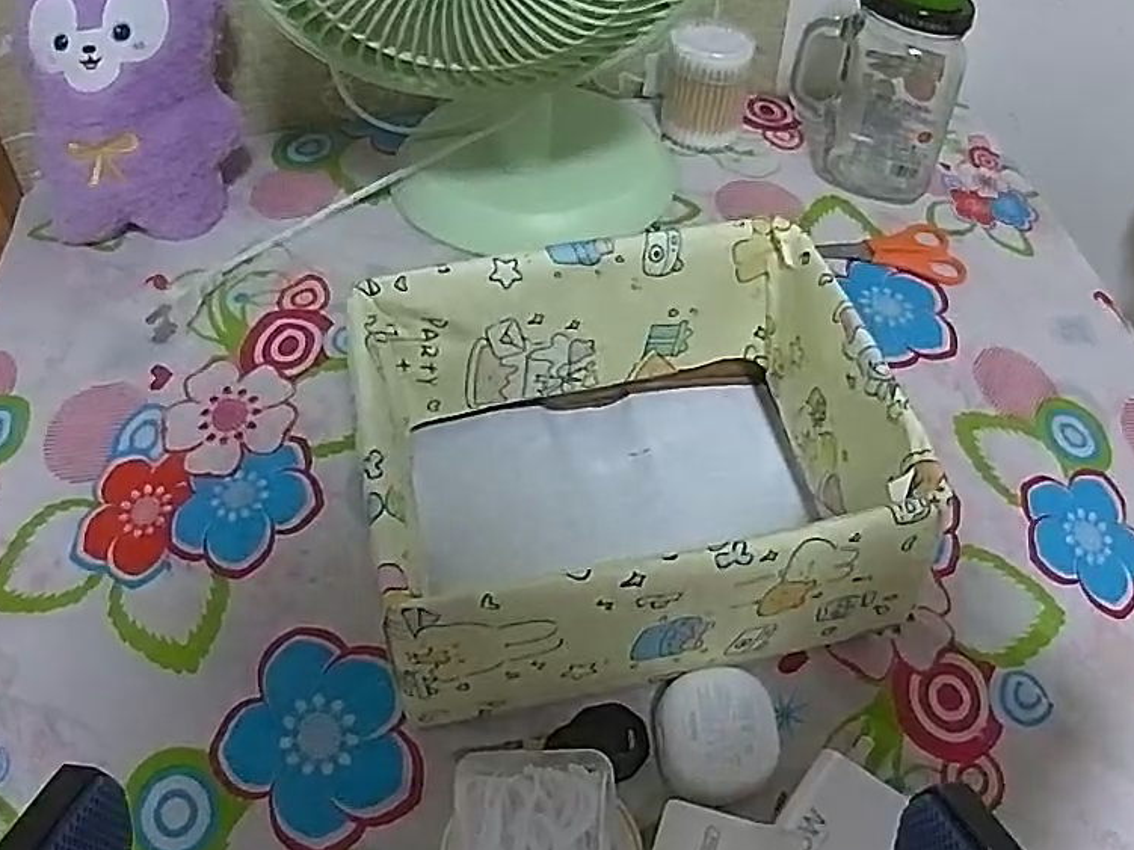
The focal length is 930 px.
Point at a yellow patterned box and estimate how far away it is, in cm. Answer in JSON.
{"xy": [468, 337], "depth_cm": 37.9}
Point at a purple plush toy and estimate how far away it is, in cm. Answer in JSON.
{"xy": [117, 30], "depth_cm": 43.5}
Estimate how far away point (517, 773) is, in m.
0.317
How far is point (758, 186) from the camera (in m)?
0.544
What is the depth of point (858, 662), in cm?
36.5
